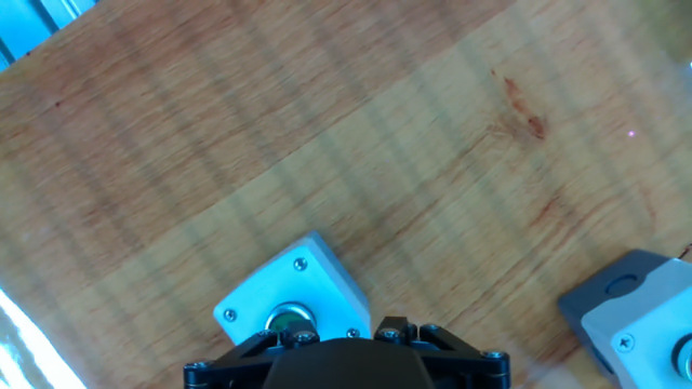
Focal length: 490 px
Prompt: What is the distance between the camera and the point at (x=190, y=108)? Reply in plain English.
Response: The depth of the point at (x=190, y=108) is 0.358 metres.

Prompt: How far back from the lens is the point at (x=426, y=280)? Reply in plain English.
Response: The camera is separated from the point at (x=426, y=280) by 0.367 metres.

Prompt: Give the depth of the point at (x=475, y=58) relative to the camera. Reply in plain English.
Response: The distance from the camera to the point at (x=475, y=58) is 0.352 metres.

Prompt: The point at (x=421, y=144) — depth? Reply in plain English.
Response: The distance from the camera to the point at (x=421, y=144) is 0.358 metres.

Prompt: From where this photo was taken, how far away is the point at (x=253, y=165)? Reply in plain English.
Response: The image puts the point at (x=253, y=165) at a depth of 0.361 metres.

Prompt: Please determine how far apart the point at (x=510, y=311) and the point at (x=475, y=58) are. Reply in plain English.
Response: In the real scene, the point at (x=510, y=311) and the point at (x=475, y=58) are separated by 0.189 metres, point to point.

